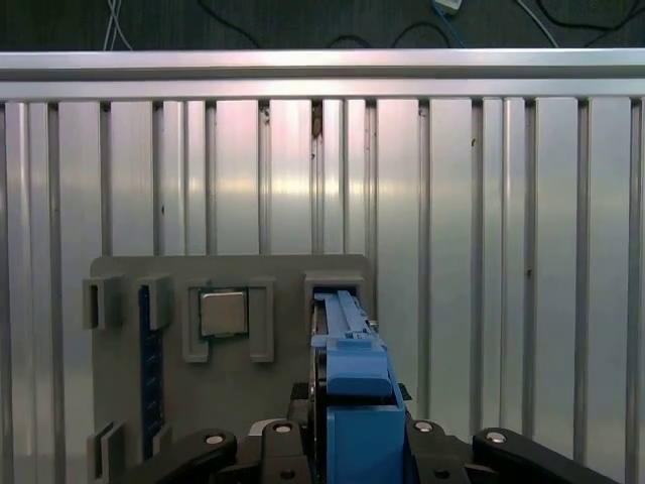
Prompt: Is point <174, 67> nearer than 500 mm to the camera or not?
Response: yes

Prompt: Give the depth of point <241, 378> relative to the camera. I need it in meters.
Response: 0.29 m, roughly.

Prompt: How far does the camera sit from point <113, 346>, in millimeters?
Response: Looks like 294 mm.

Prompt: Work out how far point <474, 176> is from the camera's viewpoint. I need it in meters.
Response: It's about 0.30 m away.

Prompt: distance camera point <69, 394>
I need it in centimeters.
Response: 30 cm from the camera.

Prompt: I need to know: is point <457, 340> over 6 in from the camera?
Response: yes

